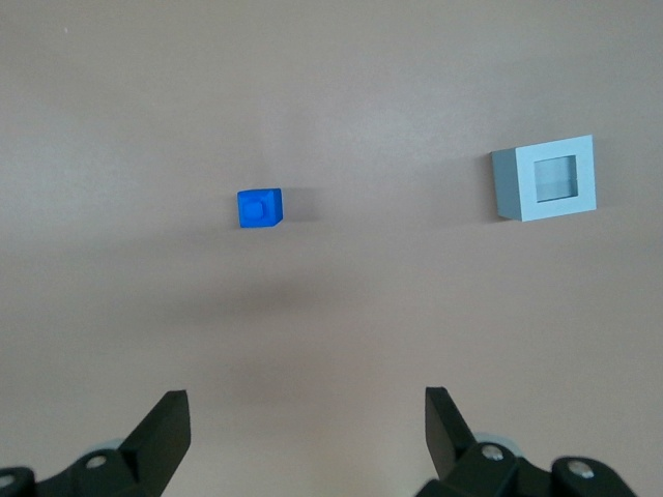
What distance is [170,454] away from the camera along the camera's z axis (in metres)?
0.127

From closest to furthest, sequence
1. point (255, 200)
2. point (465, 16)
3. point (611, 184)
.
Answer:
point (255, 200)
point (465, 16)
point (611, 184)

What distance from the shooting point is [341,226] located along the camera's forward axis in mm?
575

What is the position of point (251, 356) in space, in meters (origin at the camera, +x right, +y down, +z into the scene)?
(-0.130, 0.165, 0.612)

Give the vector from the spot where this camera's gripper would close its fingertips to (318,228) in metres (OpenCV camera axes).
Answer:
(-0.016, -0.083, 0.421)

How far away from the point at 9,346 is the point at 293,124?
0.559 metres

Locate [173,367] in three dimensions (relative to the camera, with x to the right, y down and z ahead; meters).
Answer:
(-0.253, 0.183, 0.617)

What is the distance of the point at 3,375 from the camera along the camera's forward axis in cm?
62.6

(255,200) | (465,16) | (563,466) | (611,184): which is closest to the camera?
(563,466)

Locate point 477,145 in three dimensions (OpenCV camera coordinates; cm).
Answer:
(19.5, -14.4, 55.0)

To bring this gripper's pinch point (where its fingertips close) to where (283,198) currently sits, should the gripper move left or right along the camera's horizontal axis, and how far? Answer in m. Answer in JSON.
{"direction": "left", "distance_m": 0.065}

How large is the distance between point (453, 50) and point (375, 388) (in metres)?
0.499

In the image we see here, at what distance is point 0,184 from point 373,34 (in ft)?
1.873

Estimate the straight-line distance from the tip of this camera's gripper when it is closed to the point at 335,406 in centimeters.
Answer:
50.7

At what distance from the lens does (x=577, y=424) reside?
620mm

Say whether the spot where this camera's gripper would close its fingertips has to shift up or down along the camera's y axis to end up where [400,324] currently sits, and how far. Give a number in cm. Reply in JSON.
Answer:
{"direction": "down", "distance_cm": 6.0}

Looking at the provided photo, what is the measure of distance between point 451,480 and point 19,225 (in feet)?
2.322

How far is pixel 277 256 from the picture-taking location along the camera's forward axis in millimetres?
584

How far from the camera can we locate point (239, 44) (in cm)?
53.3

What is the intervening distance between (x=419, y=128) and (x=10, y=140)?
0.576m

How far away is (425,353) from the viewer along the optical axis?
0.605m

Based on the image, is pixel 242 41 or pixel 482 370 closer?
pixel 242 41

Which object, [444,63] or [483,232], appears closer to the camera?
[444,63]

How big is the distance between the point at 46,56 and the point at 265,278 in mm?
426

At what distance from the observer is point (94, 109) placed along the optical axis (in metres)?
0.552

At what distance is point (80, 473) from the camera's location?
92mm
